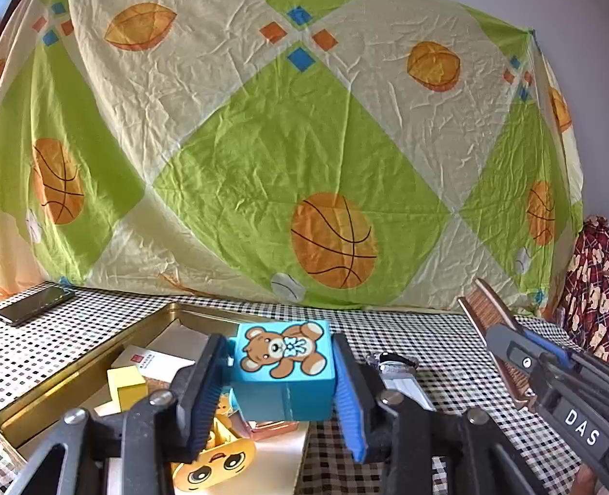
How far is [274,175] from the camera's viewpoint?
1.504 feet

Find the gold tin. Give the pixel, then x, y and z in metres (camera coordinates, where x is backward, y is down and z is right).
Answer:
(57, 386), at (-0.154, 0.108, -0.194)

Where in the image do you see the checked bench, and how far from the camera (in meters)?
(345, 492), 0.157 meters

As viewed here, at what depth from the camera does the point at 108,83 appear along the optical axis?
37.5cm

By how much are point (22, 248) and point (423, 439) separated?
0.71 meters

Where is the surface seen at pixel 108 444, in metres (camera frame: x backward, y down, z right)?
(-0.055, 0.054, -0.053)

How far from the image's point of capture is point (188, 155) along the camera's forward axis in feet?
1.41

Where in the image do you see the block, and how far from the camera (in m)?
[285, 371], 0.098 m

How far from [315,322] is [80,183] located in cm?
51.2

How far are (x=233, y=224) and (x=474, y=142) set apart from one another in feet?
1.64

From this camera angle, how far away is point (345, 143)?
46.8 cm

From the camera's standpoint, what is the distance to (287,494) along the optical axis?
0.484 ft

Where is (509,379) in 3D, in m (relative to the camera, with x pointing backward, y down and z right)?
(-0.137, 0.077, 0.129)

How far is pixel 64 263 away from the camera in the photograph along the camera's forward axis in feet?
1.36

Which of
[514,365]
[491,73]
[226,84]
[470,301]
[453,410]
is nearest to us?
[514,365]

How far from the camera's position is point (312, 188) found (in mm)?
472

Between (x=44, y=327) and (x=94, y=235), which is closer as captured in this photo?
(x=44, y=327)

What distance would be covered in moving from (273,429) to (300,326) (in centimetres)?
14.5

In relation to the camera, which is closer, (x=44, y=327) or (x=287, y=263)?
(x=44, y=327)

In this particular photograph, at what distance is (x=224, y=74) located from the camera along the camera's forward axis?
0.41 metres
